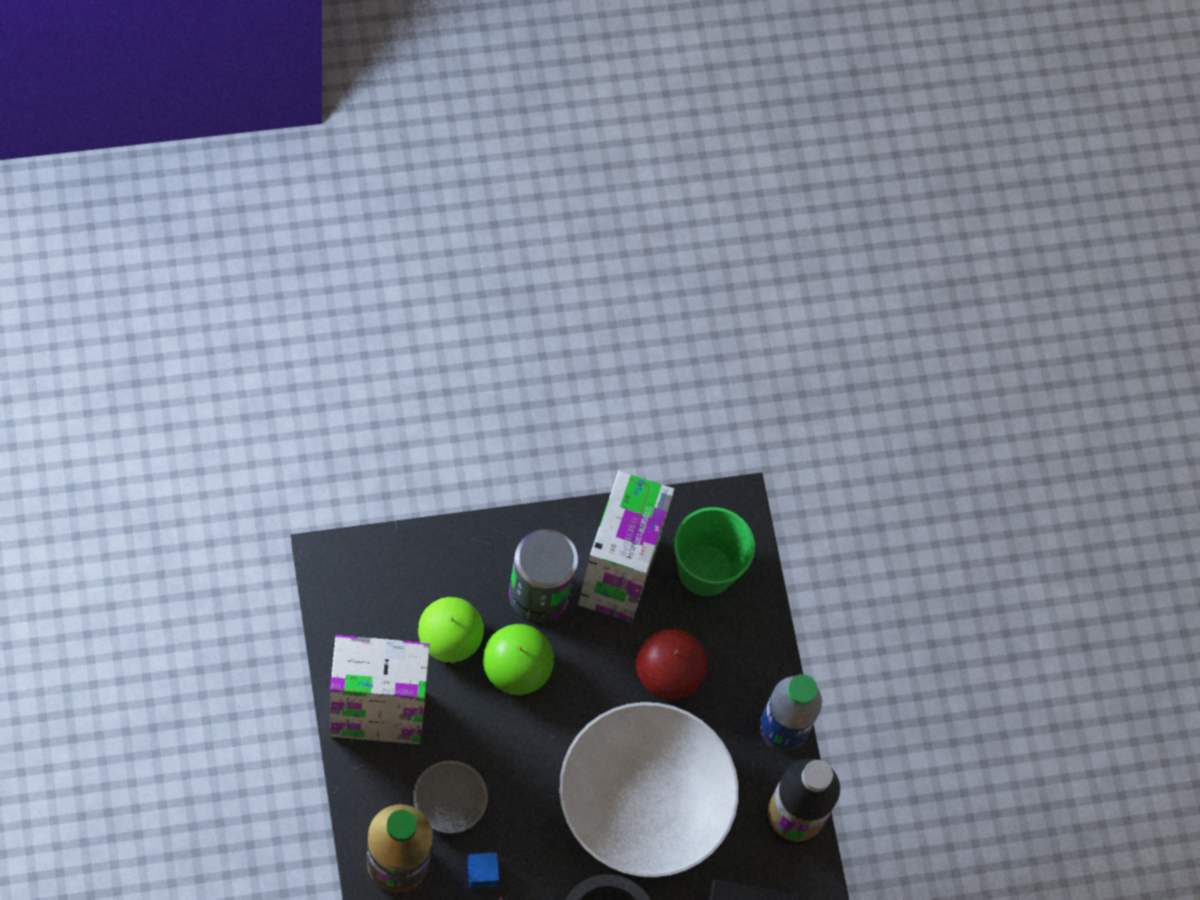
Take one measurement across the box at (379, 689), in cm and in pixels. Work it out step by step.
True size ~ 9.4 cm
Endpoints: (331, 685), (424, 693)
Size in pixels = sqrt((424 - 331)**2 + (693 - 685)**2) = 93 px
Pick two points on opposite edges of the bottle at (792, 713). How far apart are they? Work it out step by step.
True size ~ 5.2 cm
Endpoints: (768, 701), (813, 723)
Size in pixels = sqrt((813 - 768)**2 + (723 - 701)**2) = 50 px
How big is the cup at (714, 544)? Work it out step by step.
True size ~ 9.7 cm
Endpoints: (681, 578), (741, 518)
Size in pixels = sqrt((741 - 681)**2 + (578 - 518)**2) = 85 px
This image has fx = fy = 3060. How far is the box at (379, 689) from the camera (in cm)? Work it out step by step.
Distance = focal length * true size / size in pixels = 3060 * 9.4 / 93 = 309.3 cm
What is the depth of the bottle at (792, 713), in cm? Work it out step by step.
Distance = focal length * true size / size in pixels = 3060 * 5.2 / 50 = 318.2 cm
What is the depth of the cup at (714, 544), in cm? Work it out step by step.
Distance = focal length * true size / size in pixels = 3060 * 9.7 / 85 = 349.2 cm
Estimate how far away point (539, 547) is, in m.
3.22
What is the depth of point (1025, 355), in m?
4.28
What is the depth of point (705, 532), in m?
3.34
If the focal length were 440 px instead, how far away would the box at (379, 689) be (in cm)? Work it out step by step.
Distance = focal length * true size / size in pixels = 440 * 9.4 / 93 = 44.5 cm
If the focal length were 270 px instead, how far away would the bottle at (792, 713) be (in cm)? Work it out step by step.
Distance = focal length * true size / size in pixels = 270 * 5.2 / 50 = 28.1 cm
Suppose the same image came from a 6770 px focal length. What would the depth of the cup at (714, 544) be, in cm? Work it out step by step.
Distance = focal length * true size / size in pixels = 6770 * 9.7 / 85 = 772.6 cm
